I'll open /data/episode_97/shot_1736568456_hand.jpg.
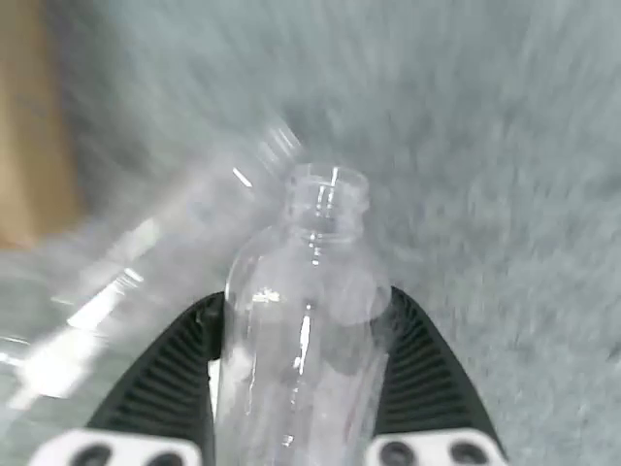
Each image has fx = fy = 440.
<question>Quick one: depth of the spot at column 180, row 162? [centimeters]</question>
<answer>19.9 cm.</answer>
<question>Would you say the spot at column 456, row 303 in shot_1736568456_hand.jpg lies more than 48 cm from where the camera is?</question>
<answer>No.</answer>
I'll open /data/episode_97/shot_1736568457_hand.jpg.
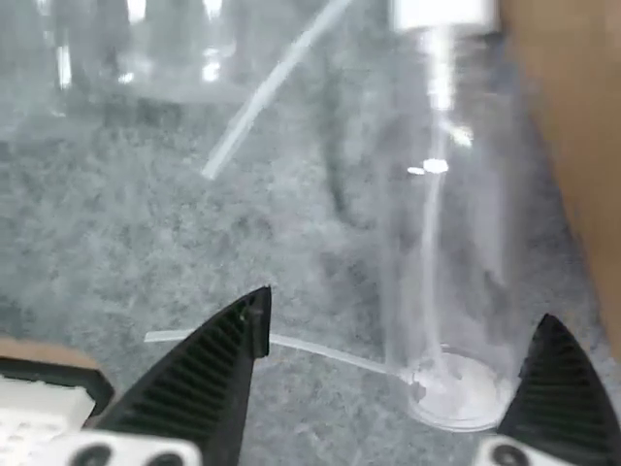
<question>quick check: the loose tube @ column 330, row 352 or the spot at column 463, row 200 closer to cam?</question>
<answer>The spot at column 463, row 200.</answer>
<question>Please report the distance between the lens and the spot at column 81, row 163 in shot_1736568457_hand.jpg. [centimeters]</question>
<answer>14.1 cm.</answer>
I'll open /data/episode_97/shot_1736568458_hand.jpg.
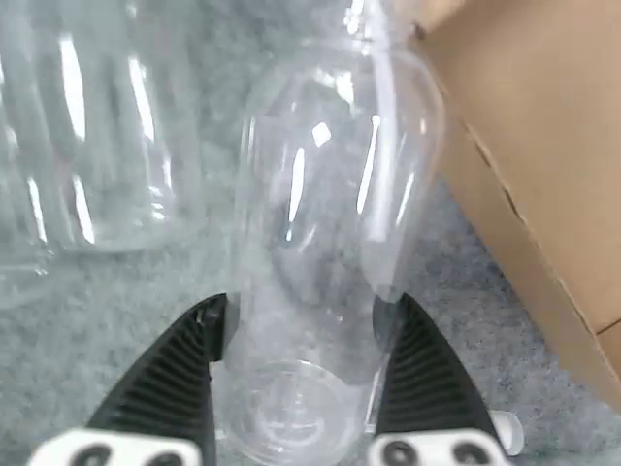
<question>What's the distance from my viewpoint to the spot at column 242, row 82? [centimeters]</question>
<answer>14.3 cm.</answer>
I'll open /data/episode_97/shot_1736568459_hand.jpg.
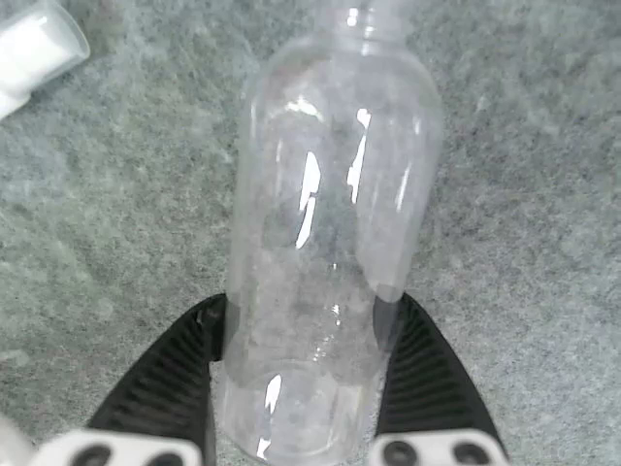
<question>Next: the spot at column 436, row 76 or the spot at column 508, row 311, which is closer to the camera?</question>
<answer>The spot at column 436, row 76.</answer>
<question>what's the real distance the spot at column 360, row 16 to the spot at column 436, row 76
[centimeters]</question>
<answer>3.0 cm.</answer>
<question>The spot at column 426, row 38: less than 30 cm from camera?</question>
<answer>Yes.</answer>
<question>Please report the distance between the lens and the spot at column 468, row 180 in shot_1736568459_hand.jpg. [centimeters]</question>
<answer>15.3 cm.</answer>
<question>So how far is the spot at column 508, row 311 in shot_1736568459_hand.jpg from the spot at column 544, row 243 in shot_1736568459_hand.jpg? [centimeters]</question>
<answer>3.1 cm.</answer>
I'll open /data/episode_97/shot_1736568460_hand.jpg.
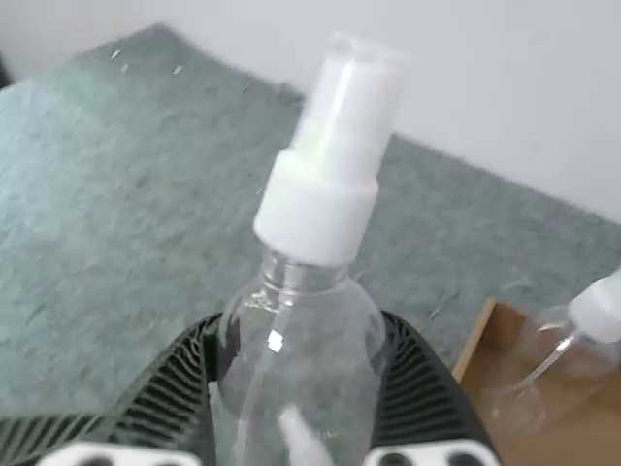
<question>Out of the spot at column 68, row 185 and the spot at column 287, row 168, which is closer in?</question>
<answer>The spot at column 287, row 168.</answer>
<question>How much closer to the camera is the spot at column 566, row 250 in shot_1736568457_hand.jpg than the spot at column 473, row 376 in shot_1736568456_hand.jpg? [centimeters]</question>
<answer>8.2 cm.</answer>
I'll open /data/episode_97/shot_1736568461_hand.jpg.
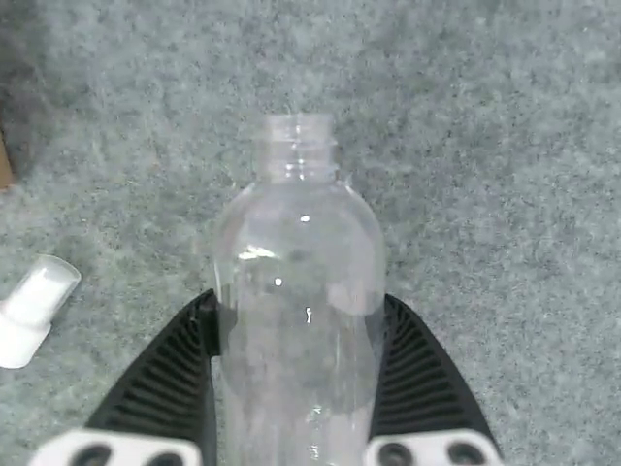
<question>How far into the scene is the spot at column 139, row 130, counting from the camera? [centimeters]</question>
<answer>18.0 cm.</answer>
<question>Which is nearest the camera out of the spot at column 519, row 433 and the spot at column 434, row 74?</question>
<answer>The spot at column 434, row 74.</answer>
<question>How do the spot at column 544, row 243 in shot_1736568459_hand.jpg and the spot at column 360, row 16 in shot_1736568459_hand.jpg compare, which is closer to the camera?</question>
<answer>The spot at column 360, row 16 in shot_1736568459_hand.jpg.</answer>
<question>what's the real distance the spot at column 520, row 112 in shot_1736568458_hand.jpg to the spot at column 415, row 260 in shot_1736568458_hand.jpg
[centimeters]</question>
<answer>6.7 cm.</answer>
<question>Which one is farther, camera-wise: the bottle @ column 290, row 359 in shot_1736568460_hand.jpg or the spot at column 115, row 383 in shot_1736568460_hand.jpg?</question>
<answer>The spot at column 115, row 383 in shot_1736568460_hand.jpg.</answer>
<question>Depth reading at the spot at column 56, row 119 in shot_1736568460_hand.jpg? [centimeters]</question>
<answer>50.0 cm.</answer>
